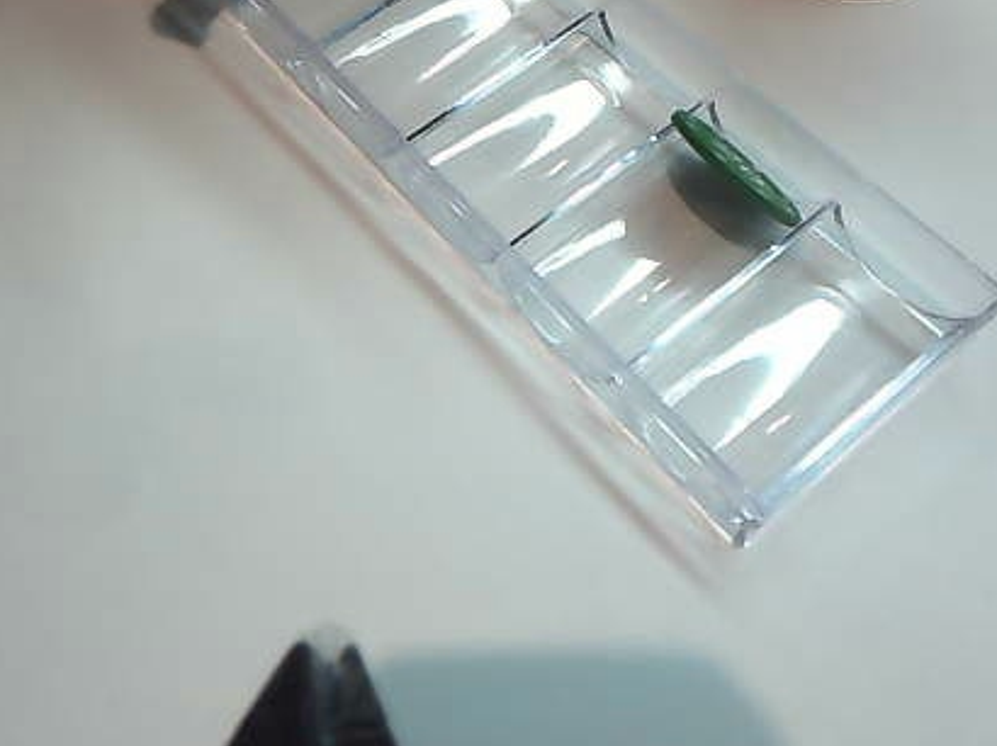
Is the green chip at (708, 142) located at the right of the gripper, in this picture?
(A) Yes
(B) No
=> (A) Yes
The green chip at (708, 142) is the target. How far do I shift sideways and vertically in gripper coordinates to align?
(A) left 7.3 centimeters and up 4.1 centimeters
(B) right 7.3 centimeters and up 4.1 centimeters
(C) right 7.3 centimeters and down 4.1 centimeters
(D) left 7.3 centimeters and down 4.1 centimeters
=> (C) right 7.3 centimeters and down 4.1 centimeters
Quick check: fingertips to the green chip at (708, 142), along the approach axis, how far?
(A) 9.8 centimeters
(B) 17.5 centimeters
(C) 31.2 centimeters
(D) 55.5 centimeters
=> (B) 17.5 centimeters
